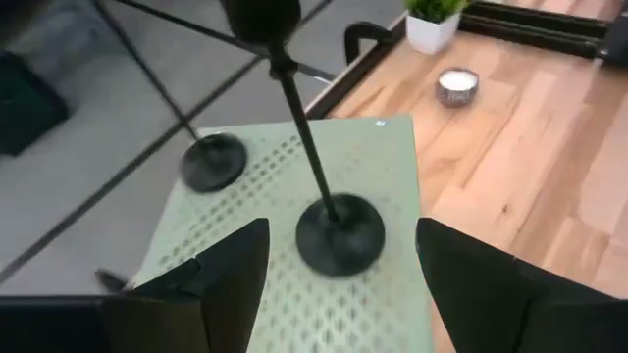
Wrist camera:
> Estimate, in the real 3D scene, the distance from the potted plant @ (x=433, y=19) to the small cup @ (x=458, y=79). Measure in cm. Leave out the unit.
12.3
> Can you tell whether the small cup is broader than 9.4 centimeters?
No
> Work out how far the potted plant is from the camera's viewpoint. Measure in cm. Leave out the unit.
52.5
